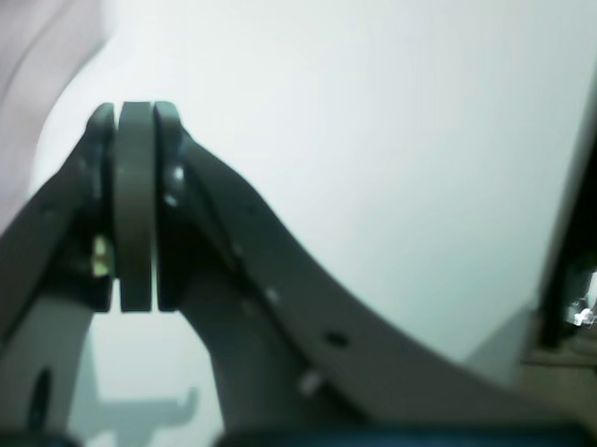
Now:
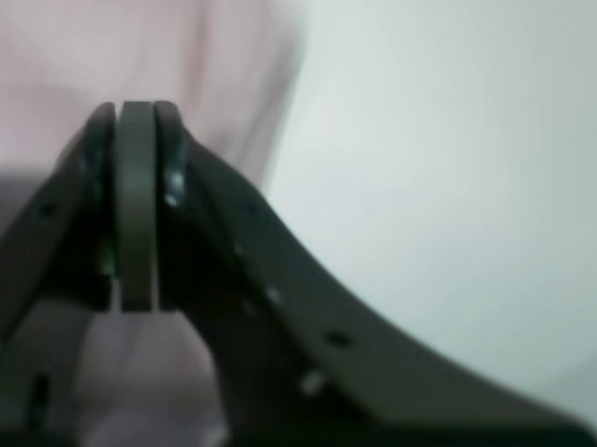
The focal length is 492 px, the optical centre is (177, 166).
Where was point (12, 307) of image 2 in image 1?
on the gripper
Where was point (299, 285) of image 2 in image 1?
on the gripper
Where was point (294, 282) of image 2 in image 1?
on the gripper
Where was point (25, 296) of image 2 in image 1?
on the gripper
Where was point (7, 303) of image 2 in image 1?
on the gripper
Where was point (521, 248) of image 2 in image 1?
out of view
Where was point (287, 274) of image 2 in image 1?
on the gripper
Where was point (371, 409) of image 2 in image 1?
on the gripper
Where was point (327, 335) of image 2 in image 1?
on the gripper
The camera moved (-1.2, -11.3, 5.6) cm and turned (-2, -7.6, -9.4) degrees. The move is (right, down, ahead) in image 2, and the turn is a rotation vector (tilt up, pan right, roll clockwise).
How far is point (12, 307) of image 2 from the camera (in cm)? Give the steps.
Same point in image 1: it moves with the camera, so can't triangulate
Depth ≈ 6.3 cm
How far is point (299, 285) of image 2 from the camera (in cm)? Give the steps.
Same point in image 1: it moves with the camera, so can't triangulate
Depth ≈ 6.6 cm
